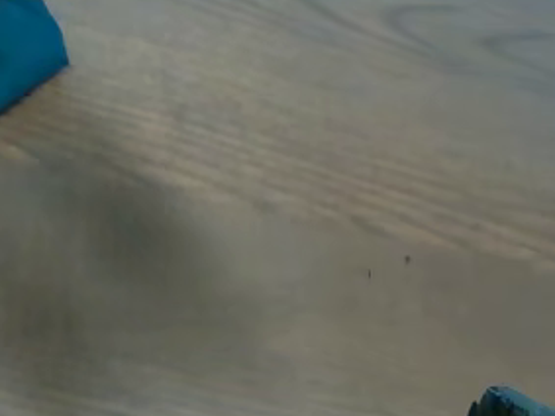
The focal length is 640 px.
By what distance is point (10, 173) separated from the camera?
43.2 cm

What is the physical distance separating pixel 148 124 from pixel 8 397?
0.23 meters

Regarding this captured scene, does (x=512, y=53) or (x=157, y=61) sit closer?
(x=157, y=61)

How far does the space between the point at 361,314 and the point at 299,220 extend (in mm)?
83

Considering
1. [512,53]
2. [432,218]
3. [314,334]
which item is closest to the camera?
[314,334]

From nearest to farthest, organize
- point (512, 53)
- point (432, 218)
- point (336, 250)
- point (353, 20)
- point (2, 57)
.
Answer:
point (2, 57) < point (336, 250) < point (432, 218) < point (353, 20) < point (512, 53)

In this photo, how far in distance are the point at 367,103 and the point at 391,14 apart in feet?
0.40

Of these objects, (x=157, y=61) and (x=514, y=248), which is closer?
(x=157, y=61)

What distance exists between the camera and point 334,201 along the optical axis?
20.56 inches

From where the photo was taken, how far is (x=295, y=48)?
1.919 ft

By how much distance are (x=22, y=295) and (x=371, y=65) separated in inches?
14.84

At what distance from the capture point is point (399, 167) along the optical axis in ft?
1.84

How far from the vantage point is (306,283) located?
478 millimetres

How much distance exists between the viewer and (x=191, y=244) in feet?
1.51

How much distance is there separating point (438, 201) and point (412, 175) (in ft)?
0.10

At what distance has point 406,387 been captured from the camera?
47.0 centimetres

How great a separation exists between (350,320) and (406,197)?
127 millimetres

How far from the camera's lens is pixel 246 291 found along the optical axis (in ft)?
1.50

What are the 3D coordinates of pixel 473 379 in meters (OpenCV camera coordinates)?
(0.139, 0.124, 0.493)

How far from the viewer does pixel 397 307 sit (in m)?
0.50

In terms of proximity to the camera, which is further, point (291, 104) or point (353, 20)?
point (353, 20)

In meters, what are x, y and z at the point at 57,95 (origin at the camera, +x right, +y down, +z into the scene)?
(-0.171, -0.088, 0.475)

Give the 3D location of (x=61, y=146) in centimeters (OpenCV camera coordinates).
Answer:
(-16.1, -4.6, 45.7)
